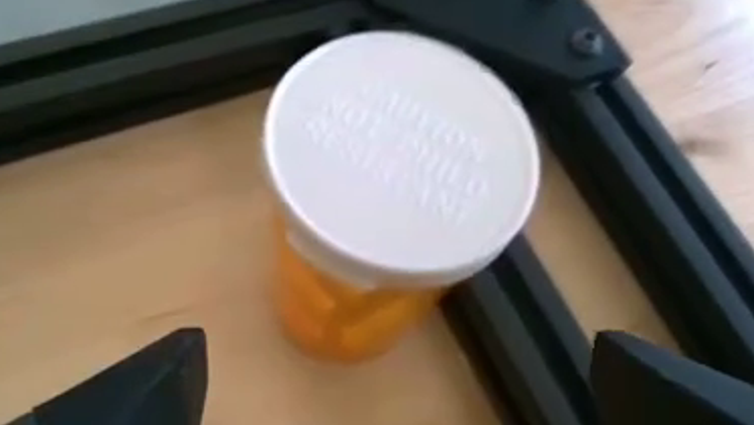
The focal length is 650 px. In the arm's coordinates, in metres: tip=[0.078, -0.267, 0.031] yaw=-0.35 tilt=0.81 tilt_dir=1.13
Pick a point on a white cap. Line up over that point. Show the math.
White cap: pixel (401, 150)
Where the gripper would land: (369, 407)
Gap right in the image ≈ -0.003 m
Gap up in the image ≈ 0.026 m
Image right, in the arm's axes = (cos(yaw), sin(yaw)) = (cos(-0.35), sin(-0.35)) = (0.939, -0.343)
Image up, in the arm's axes = (-sin(yaw), cos(yaw)) = (0.343, 0.939)
Move = gap right × image right + gap up × image up = -0.003 × (0.939, -0.343) + 0.026 × (0.343, 0.939) = (0.006, 0.025) m
Goal = tip + move = (0.078, -0.267) + (0.006, 0.025) = (0.084, -0.242) m
Distance to move = √(0.006² + 0.025²) = 0.026 m
Lined up already (within 0.02 m)? 0.026 ≥ 0.02, so no
